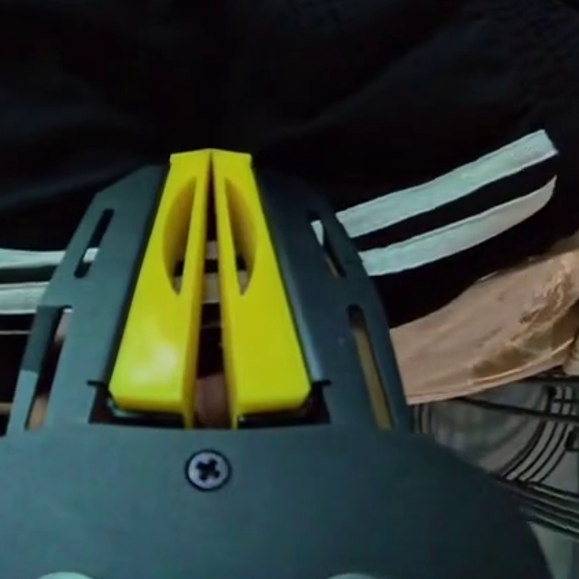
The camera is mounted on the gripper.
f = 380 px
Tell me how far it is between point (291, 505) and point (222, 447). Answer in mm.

13 millimeters

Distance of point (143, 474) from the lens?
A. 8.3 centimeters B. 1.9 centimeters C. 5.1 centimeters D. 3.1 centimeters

C.

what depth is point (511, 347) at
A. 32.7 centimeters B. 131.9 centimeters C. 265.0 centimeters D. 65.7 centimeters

A.

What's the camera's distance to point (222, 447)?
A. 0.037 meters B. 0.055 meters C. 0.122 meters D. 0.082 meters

B.

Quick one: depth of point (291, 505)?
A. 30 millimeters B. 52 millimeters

B.

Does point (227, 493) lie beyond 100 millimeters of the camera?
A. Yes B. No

B.

